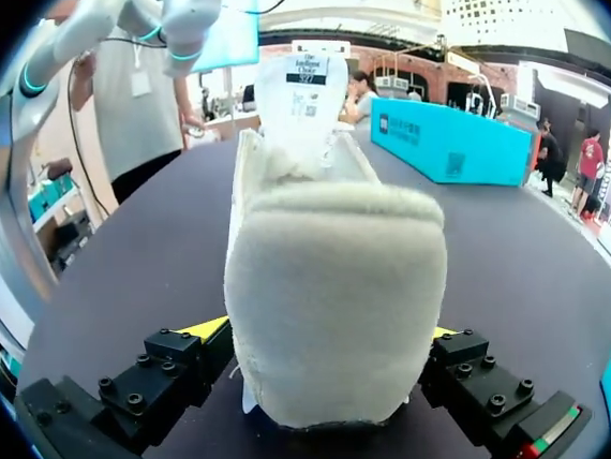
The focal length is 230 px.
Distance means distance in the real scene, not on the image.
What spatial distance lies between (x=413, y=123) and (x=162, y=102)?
92.1 cm

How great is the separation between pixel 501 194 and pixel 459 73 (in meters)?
6.225

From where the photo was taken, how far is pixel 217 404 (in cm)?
9.8

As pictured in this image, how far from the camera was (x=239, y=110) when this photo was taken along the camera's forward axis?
2.687 m

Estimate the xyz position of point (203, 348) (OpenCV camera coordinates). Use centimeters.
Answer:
(-4.1, 4.5, 7.3)

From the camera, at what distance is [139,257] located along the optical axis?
22.0 cm

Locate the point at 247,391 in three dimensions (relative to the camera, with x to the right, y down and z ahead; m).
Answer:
(-0.035, 0.092, 0.102)

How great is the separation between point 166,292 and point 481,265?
0.309 m

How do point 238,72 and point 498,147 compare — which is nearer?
point 498,147

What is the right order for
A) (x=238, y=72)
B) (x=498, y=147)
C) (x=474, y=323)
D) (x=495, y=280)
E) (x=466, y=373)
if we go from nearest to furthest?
(x=466, y=373)
(x=474, y=323)
(x=495, y=280)
(x=498, y=147)
(x=238, y=72)

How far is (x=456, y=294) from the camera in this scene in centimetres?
15.4

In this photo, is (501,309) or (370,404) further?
(501,309)

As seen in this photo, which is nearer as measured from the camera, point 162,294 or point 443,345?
point 443,345

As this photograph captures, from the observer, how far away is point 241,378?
0.377 ft

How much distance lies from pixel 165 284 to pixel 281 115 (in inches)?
7.26

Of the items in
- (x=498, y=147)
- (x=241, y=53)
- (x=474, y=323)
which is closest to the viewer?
(x=474, y=323)

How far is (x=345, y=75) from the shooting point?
13.8 centimetres

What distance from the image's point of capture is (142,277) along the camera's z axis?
193 millimetres

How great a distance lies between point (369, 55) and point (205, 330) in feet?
21.822

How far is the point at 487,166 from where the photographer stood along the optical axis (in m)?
0.332

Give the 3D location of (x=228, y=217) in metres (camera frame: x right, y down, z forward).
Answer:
(-0.100, -0.017, 0.283)

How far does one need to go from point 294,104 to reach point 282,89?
0.057ft

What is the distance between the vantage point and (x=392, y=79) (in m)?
4.059
